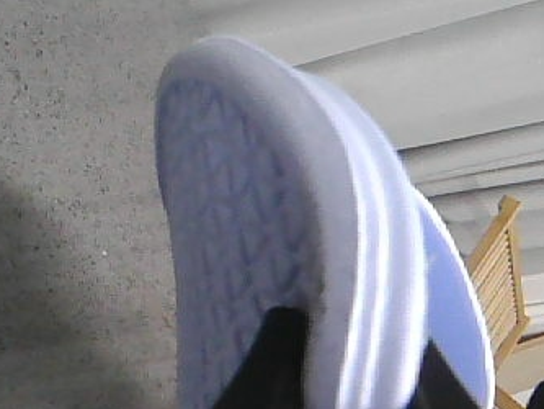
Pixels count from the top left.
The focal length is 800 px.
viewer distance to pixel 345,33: 0.753 meters.
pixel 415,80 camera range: 0.848 meters.
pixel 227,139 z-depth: 0.146 meters.
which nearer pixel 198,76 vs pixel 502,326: Pixel 198,76.
